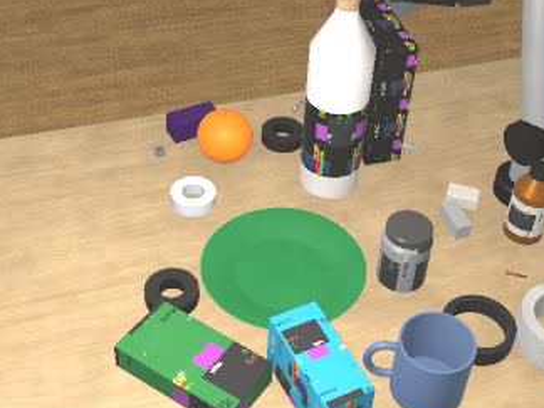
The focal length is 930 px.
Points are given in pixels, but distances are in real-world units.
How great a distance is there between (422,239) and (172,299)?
322mm

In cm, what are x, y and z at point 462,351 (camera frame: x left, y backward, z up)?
(-22.6, -110.2, -17.5)

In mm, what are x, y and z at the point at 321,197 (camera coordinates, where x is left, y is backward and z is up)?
(-72, -1357, 10)

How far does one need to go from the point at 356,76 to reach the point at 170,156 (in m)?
0.34

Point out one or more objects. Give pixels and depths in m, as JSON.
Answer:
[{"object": "mug", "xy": [434, 351], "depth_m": 1.140}, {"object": "bottle", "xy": [531, 205], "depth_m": 1.253}]

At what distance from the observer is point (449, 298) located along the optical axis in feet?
4.02

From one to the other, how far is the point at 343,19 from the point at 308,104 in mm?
143

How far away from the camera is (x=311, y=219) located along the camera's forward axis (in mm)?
1299

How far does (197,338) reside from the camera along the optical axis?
3.658 feet

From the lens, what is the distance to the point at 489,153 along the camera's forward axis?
1.45 meters

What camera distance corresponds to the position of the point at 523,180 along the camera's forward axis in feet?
4.13

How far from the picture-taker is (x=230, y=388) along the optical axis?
1065 mm

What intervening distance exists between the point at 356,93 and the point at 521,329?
1.216 feet

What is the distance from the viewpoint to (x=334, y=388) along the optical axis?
39.99 inches

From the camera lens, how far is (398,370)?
107.3cm
